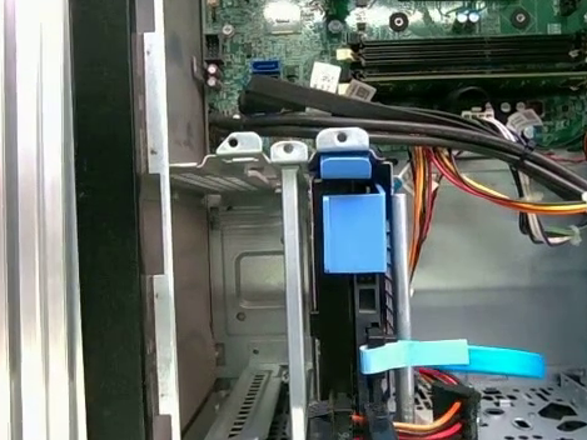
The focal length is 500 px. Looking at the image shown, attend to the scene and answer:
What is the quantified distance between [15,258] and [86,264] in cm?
22.0

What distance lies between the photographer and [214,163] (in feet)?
0.583

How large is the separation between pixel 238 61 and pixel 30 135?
0.148 metres

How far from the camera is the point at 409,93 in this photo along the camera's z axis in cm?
28.7

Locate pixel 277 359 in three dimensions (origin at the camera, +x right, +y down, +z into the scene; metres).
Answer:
(-0.010, 0.090, 0.318)

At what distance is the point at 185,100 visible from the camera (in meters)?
0.274

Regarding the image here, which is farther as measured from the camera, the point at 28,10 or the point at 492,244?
the point at 28,10

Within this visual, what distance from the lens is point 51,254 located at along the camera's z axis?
334mm

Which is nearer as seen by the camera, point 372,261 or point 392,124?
point 372,261

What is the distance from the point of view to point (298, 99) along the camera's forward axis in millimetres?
240

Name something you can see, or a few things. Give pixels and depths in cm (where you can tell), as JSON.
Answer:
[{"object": "flat blue cable", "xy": [458, 361]}, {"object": "red-yellow power plug", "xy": [443, 406], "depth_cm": 16.5}, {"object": "disk", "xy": [353, 235], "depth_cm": 16.3}]

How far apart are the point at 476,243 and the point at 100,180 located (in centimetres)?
24.2

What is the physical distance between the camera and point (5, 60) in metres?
0.337

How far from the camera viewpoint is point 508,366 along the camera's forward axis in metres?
0.157

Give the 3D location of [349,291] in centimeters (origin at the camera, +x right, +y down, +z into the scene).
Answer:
(1.9, 2.4, 16.7)

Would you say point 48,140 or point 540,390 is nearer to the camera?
point 540,390

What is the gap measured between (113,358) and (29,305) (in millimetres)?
220

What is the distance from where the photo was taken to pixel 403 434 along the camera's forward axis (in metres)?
0.155
